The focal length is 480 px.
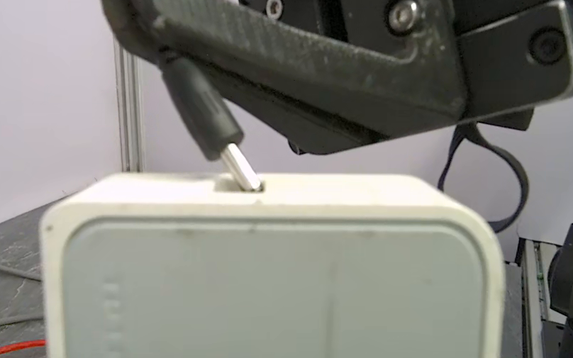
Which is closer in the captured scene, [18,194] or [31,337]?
[31,337]

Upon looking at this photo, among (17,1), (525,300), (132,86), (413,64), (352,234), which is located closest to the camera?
(352,234)

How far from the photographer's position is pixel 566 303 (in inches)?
15.72

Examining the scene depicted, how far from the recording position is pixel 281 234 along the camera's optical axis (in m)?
0.07

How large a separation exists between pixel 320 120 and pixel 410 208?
52 mm

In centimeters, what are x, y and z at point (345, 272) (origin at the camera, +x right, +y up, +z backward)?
(0.8, -1.3, -7.1)

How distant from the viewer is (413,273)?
0.07 meters

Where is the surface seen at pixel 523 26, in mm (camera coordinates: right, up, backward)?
(53, 32, -109)

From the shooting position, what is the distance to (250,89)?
0.10m

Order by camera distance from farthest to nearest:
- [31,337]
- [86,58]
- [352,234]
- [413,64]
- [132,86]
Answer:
[132,86]
[86,58]
[31,337]
[413,64]
[352,234]

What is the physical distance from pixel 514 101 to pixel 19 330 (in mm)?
519

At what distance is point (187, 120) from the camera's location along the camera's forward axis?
0.291ft

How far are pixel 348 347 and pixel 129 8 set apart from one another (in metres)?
0.06

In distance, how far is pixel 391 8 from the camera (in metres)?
0.12

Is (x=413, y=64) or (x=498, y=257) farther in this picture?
(x=413, y=64)

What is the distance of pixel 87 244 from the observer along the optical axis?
6.8 centimetres

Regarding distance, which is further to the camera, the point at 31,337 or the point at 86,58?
the point at 86,58

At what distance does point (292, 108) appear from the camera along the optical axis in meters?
0.11

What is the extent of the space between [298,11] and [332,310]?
0.08m

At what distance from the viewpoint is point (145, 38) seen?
85 mm

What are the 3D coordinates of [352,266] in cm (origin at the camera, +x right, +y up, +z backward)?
(0.9, -1.2, -7.1)

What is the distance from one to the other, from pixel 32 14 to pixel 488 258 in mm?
834

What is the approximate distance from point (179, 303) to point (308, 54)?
0.05 metres
